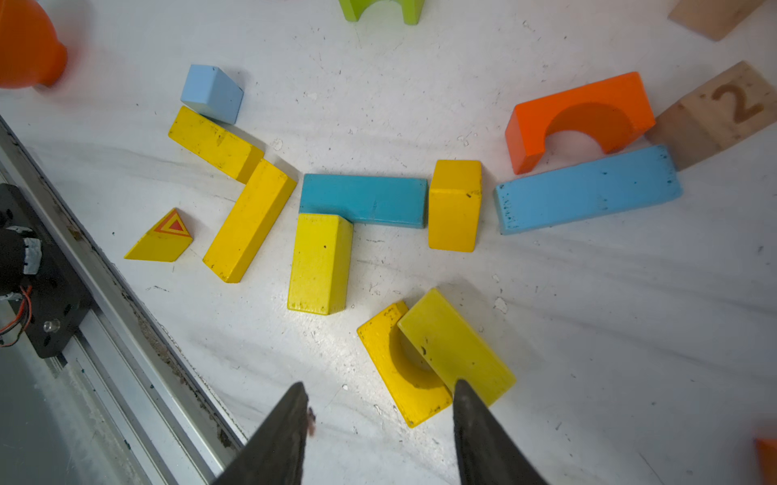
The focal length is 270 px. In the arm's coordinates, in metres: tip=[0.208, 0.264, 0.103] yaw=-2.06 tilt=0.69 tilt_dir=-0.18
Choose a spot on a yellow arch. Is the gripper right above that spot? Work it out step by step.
Yellow arch: pixel (391, 361)
Going straight down, the gripper lands at: (406, 357)
Error right in the image: about -0.007 m
Error up in the image: about -0.002 m
Image right, in the arm's axes = (cos(yaw), sin(yaw)) = (cos(-2.06), sin(-2.06)) = (-0.470, -0.883)
Image up, in the arm's axes = (-sin(yaw), cos(yaw)) = (0.883, -0.470)
Move = error right * image right + error up * image up = -0.007 * (-0.470, -0.883) + (-0.002) * (0.883, -0.470) = (0.002, 0.007) m
Goal = tip + move = (0.208, 0.264) + (0.002, 0.007) = (0.210, 0.271) m
Distance to move = sqrt(0.002^2 + 0.007^2) = 0.007 m
Lined up (within 0.02 m)? 0.007 < 0.02, so yes
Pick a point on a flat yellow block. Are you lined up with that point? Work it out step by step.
Flat yellow block: pixel (458, 344)
Going straight down, the gripper lands at: (406, 357)
Error right in the image: about 0.030 m
Error up in the image: about 0.009 m
Image right, in the arm's axes = (cos(yaw), sin(yaw)) = (cos(-2.06), sin(-2.06)) = (-0.470, -0.883)
Image up, in the arm's axes = (-sin(yaw), cos(yaw)) = (0.883, -0.470)
Move = error right * image right + error up * image up = 0.030 * (-0.470, -0.883) + 0.009 * (0.883, -0.470) = (-0.006, -0.031) m
Goal = tip + move = (0.208, 0.264) + (-0.006, -0.031) = (0.202, 0.233) m
Distance to move = sqrt((-0.006)^2 + (-0.031)^2) = 0.032 m
Lined up (within 0.02 m)? 0.032 >= 0.02, so no
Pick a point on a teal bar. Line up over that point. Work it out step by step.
Teal bar: pixel (365, 199)
Going straight down, the gripper lands at: (406, 357)
Error right in the image: about -0.027 m
Error up in the image: about 0.093 m
Image right, in the arm's axes = (cos(yaw), sin(yaw)) = (cos(-2.06), sin(-2.06)) = (-0.470, -0.883)
Image up, in the arm's axes = (-sin(yaw), cos(yaw)) = (0.883, -0.470)
Move = error right * image right + error up * image up = -0.027 * (-0.470, -0.883) + 0.093 * (0.883, -0.470) = (0.095, -0.020) m
Goal = tip + move = (0.208, 0.264) + (0.095, -0.020) = (0.303, 0.244) m
Distance to move = sqrt(0.095^2 + (-0.020)^2) = 0.097 m
Lined up to begin with (within 0.02 m)? 0.097 >= 0.02, so no
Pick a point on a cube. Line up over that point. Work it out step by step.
Cube: pixel (454, 205)
Going straight down, the gripper lands at: (406, 357)
Error right in the image: about 0.031 m
Error up in the image: about 0.082 m
Image right, in the arm's axes = (cos(yaw), sin(yaw)) = (cos(-2.06), sin(-2.06)) = (-0.470, -0.883)
Image up, in the arm's axes = (-sin(yaw), cos(yaw)) = (0.883, -0.470)
Move = error right * image right + error up * image up = 0.031 * (-0.470, -0.883) + 0.082 * (0.883, -0.470) = (0.058, -0.066) m
Goal = tip + move = (0.208, 0.264) + (0.058, -0.066) = (0.266, 0.198) m
Distance to move = sqrt(0.058^2 + (-0.066)^2) = 0.088 m
Lined up to begin with (within 0.02 m)? 0.088 >= 0.02, so no
